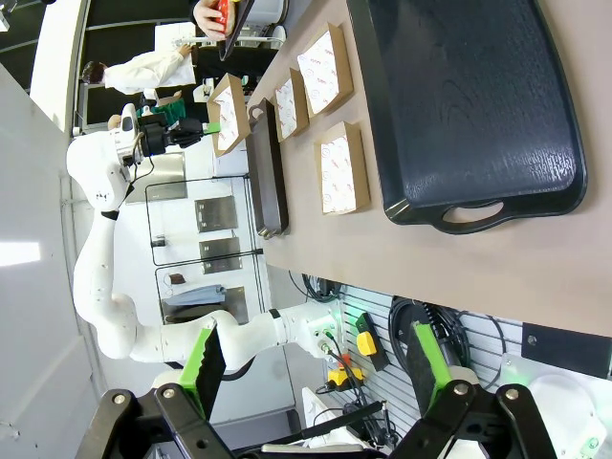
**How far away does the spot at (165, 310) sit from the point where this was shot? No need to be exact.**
12 feet

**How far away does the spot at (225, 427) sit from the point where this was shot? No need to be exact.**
14 feet

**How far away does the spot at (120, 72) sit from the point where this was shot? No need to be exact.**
6 feet

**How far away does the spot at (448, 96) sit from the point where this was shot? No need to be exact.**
1 foot

